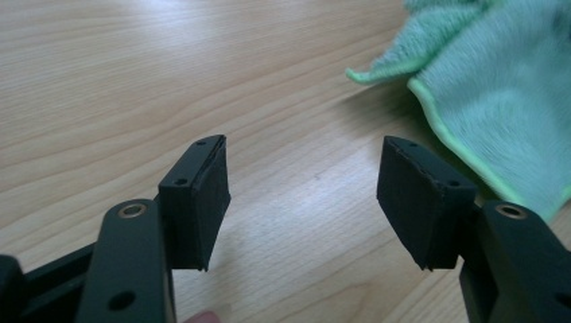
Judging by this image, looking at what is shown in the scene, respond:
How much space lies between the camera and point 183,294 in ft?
0.378

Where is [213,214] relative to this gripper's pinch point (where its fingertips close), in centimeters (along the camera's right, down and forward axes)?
(-2.7, 2.1, -1.8)

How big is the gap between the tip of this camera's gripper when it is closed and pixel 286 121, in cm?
6.2

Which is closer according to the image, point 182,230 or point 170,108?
point 182,230

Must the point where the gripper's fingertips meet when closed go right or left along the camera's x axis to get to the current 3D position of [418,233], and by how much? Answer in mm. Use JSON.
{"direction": "right", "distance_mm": 34}

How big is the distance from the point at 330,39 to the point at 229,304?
7.22 inches

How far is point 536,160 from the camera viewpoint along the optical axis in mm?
150

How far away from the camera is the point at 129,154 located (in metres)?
0.146

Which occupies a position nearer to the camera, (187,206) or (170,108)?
(187,206)

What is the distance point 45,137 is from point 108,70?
0.176 ft

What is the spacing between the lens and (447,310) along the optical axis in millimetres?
121

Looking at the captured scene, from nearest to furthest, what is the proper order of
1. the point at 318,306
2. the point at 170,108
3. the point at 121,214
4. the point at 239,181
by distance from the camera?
the point at 121,214
the point at 318,306
the point at 239,181
the point at 170,108

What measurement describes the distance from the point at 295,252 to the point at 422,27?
134 millimetres

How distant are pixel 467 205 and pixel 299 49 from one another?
16.1cm

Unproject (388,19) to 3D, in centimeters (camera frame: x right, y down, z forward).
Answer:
(8.3, -11.5, 23.4)

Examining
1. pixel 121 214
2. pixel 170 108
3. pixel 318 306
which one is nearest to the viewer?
pixel 121 214

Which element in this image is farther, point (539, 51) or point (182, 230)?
point (539, 51)

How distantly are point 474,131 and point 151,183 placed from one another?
16.7 centimetres

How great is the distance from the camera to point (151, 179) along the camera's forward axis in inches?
5.51

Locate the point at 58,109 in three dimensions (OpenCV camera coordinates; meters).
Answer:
(-0.123, -0.028, 0.156)

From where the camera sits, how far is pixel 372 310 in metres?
0.119

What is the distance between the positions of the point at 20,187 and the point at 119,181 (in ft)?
0.137

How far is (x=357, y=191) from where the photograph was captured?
0.483 ft

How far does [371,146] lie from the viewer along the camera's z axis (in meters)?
0.164

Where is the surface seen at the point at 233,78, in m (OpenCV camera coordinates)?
(-0.032, -0.052, 0.181)

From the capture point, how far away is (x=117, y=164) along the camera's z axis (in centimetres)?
14.2

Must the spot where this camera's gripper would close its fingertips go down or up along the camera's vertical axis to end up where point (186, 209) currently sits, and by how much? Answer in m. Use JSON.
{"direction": "down", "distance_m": 0.017}
